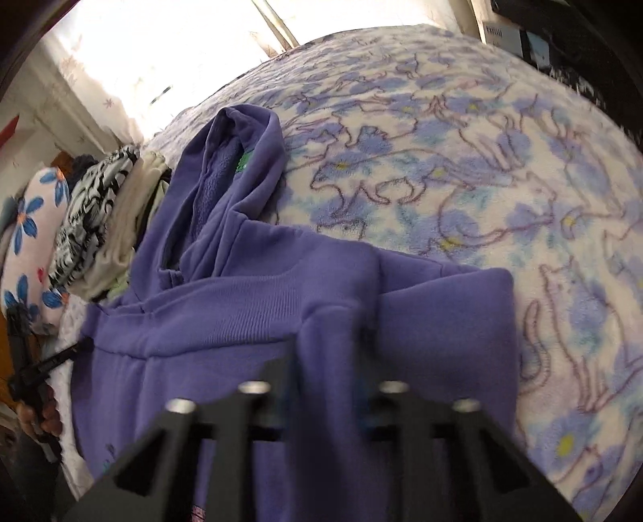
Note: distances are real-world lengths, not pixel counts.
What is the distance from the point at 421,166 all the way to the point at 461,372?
0.172 meters

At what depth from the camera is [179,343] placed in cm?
14.4

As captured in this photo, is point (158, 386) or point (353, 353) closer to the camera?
point (353, 353)

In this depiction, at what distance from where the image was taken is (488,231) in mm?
144

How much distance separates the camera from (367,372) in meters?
0.084

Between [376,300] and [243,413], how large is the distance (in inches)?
3.51

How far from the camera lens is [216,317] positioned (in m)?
0.146

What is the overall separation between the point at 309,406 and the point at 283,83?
0.592 metres

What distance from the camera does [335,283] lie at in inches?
5.22

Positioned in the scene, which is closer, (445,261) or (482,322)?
(482,322)

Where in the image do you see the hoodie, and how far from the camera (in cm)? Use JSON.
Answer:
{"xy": [225, 321], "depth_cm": 14.1}

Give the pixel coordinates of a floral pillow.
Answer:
(31, 224)

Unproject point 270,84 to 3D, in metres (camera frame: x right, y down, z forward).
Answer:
(-0.127, -0.466, 0.455)

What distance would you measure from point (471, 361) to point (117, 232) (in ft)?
1.564

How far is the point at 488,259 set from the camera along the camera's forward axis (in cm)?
13.6

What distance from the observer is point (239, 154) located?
293 millimetres

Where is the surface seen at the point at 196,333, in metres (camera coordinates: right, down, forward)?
(-0.082, 0.037, 0.143)

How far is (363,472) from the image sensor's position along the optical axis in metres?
0.081
